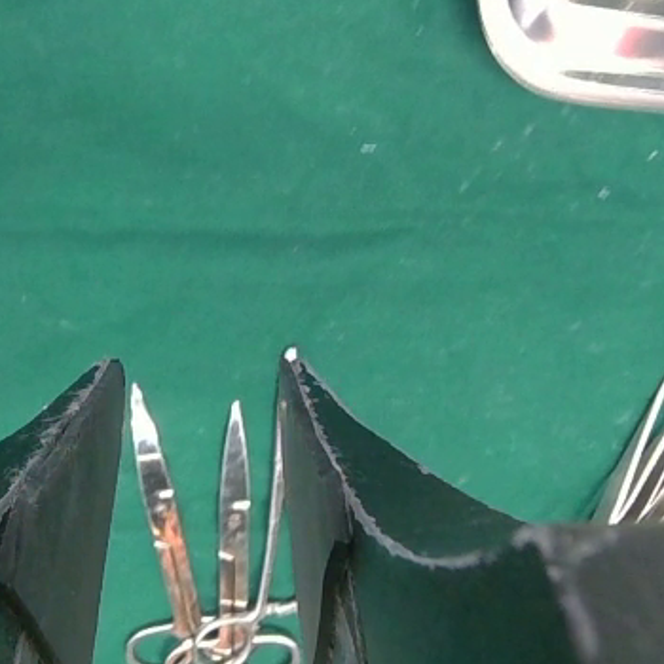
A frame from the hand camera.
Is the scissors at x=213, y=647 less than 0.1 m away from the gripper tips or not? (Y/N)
N
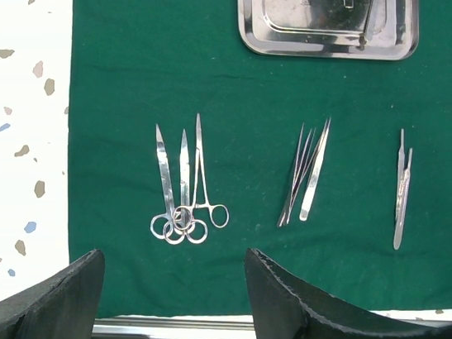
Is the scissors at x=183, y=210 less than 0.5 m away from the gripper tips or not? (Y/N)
Y
